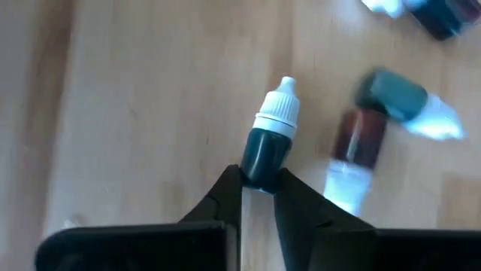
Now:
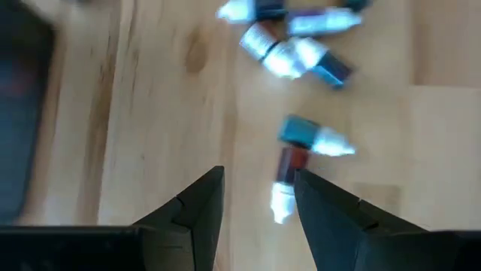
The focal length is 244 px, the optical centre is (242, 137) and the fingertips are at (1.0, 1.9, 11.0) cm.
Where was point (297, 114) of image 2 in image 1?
[390, 70]
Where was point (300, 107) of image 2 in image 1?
[385, 58]
